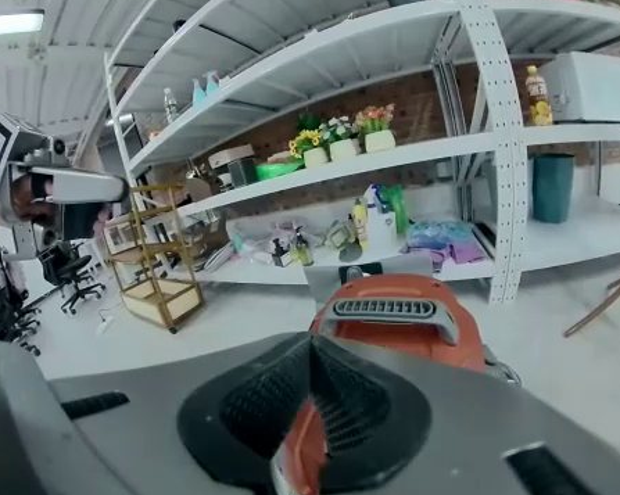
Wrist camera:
Range to pixel column 310, row 103? It's 110.4cm away.
What's the z-distance of pixel column 416, row 210 from the camera? I'd estimate 119.8cm.
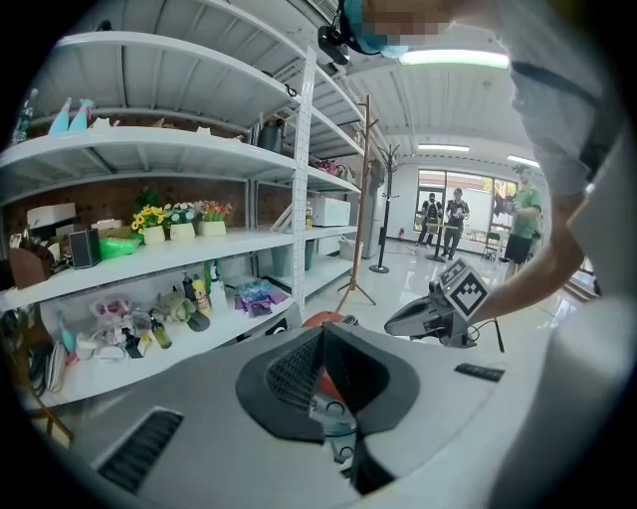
Range to pixel column 417, row 186? It's 433.8cm away.
What's the z-distance of pixel column 435, row 149 from the camera? I'd estimate 337.8cm.
